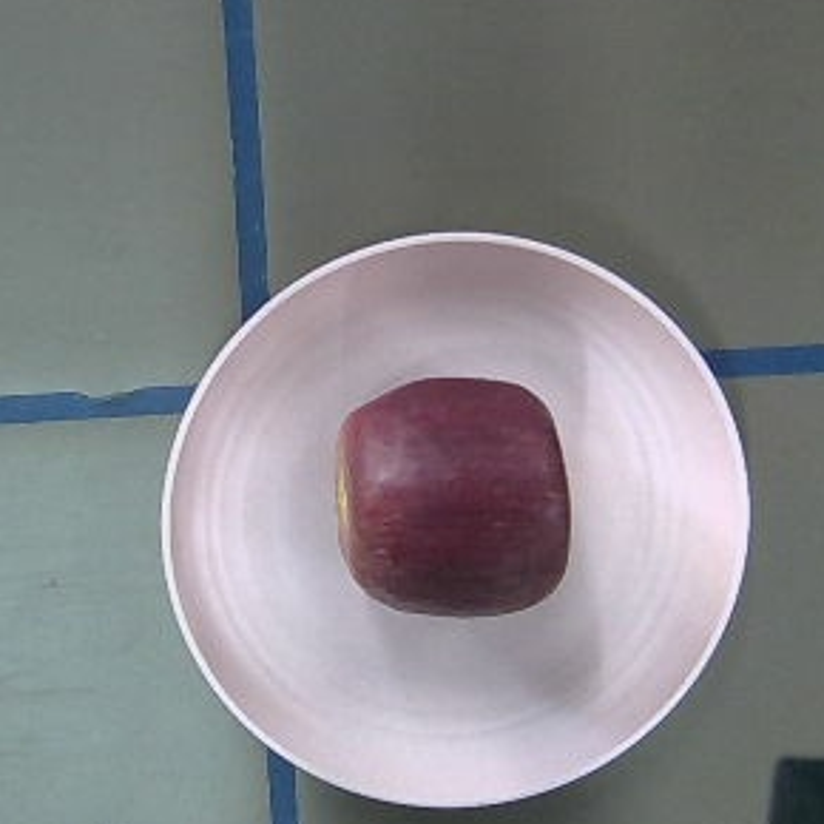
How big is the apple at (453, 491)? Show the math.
True size ≈ 7.2 cm
Edges: (453, 379), (453, 615)
Apparent size = 615 - 379 = 236 px
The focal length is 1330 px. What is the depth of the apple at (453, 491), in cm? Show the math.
Depth = focal length · true size / apparent size = 1330 · 7.2 / 236 = 40.6 cm
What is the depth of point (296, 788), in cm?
49.4
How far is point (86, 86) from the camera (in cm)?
44.9
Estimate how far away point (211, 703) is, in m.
0.489
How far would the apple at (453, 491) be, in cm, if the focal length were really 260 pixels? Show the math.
Depth = focal length · true size / apparent size = 260 · 7.2 / 236 = 7.9 cm
